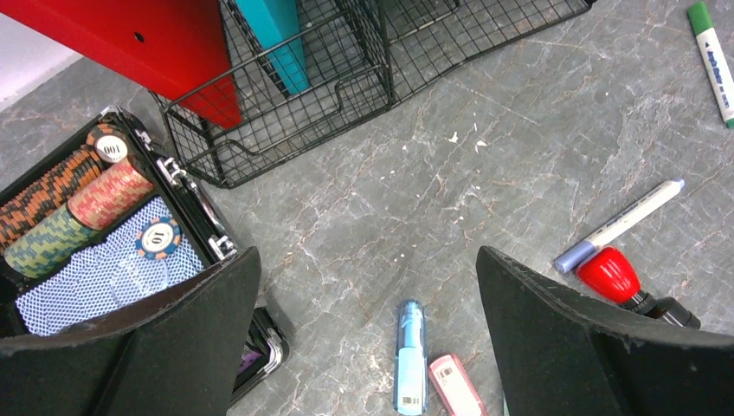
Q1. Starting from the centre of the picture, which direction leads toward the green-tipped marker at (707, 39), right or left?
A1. right

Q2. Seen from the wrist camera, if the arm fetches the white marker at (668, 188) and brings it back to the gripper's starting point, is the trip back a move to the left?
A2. yes

